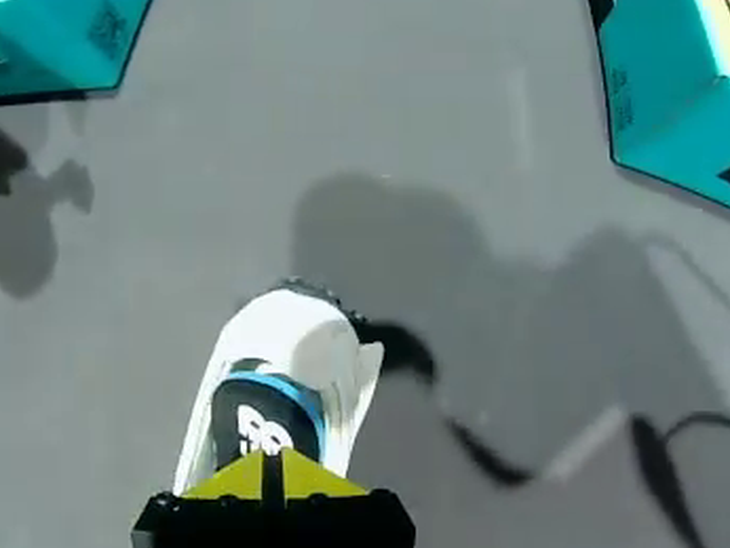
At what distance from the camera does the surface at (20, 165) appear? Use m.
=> 0.301 metres.
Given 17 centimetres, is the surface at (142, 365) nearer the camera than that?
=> No.
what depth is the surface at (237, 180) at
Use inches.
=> 11.7 inches.
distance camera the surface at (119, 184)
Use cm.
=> 29.8 centimetres.
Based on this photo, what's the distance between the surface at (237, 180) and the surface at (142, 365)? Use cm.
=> 14.9 centimetres.
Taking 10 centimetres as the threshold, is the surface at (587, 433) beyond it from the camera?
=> Yes.
